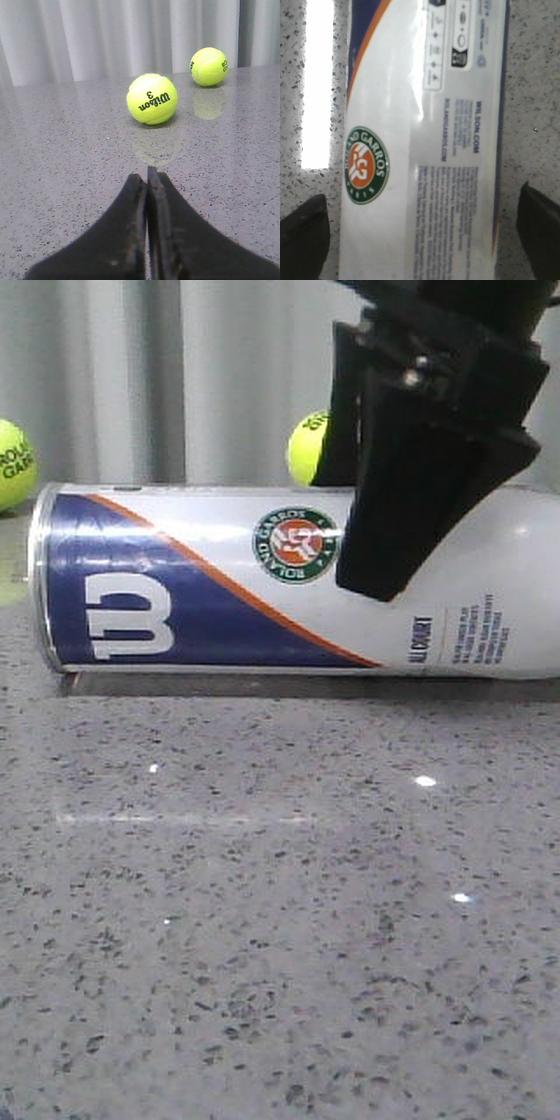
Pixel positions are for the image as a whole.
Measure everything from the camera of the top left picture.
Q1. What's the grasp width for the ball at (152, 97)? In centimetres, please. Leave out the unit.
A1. 6.8

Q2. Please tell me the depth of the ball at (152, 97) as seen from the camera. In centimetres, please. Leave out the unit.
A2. 35.9

